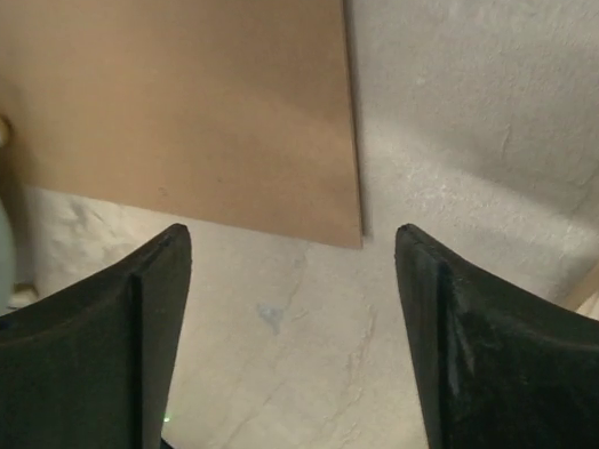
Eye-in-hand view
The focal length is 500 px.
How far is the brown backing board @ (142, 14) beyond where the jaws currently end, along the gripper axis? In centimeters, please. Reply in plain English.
Ignoring sideways offset, the brown backing board @ (142, 14) is ahead of the fingertips along the gripper's axis by 12.0 cm.
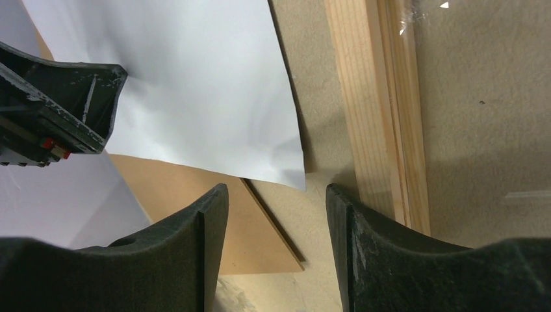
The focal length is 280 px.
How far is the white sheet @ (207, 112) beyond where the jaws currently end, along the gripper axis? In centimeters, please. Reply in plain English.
Ignoring sideways offset, the white sheet @ (207, 112) is ahead of the fingertips along the gripper's axis by 6.6 cm.
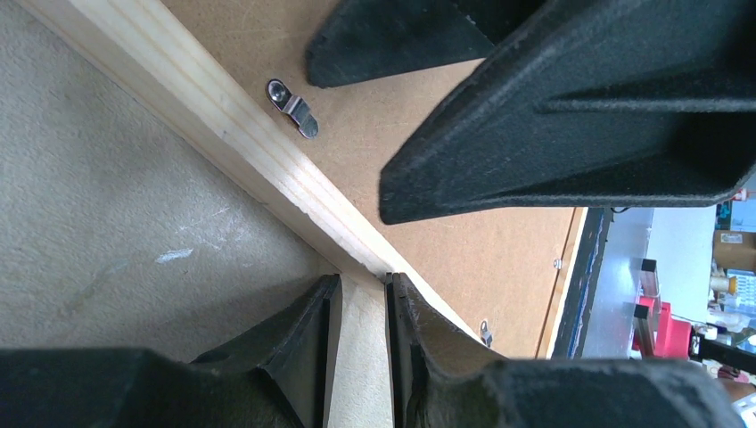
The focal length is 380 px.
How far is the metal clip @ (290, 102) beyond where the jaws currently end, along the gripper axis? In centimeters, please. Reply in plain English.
Ignoring sideways offset, the metal clip @ (290, 102) is ahead of the fingertips along the gripper's axis by 2.6 cm.
